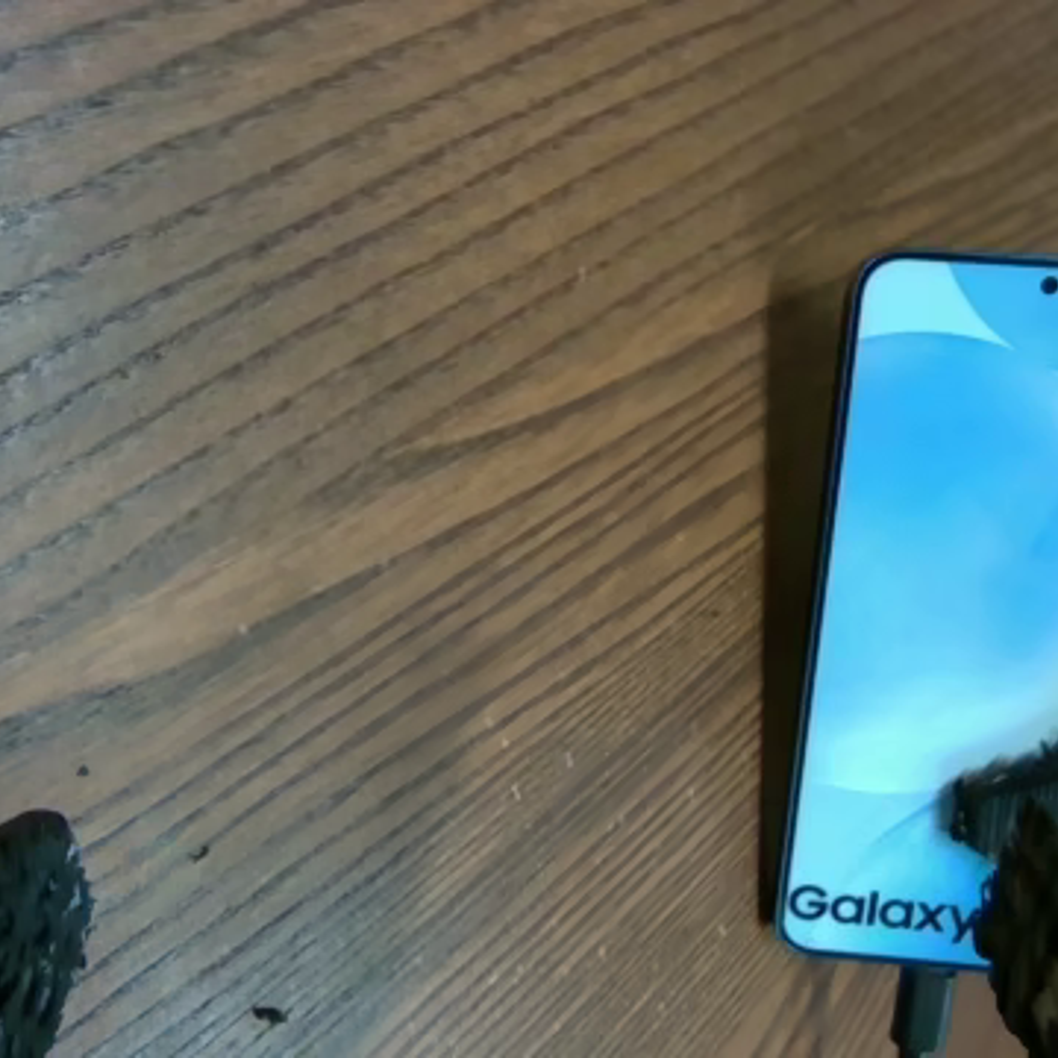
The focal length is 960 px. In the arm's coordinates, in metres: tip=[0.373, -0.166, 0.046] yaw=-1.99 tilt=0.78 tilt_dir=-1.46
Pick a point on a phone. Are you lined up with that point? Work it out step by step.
Phone: pixel (1038, 368)
Where the gripper would land if it went straight down: (288, 730)
Error right in the picture ≈ 0.133 m
Error up in the picture ≈ 0.057 m
Picture right, in the arm's axes = (cos(yaw), sin(yaw)) = (cos(-1.99), sin(-1.99)) = (-0.407, -0.913)
Picture up, in the arm's axes = (-sin(yaw), cos(yaw)) = (0.913, -0.407)
Move = error right × picture right + error up × picture up = 0.133 × (-0.407, -0.913) + 0.057 × (0.913, -0.407) = (-0.002, -0.145) m
Goal = tip + move = (0.373, -0.166) + (-0.002, -0.145) = (0.371, -0.311) m
Length of the move = √((-0.002)² + (-0.145)²) = 0.145 m
Lined up (within 0.02 m)? 0.145 ≥ 0.02, so no
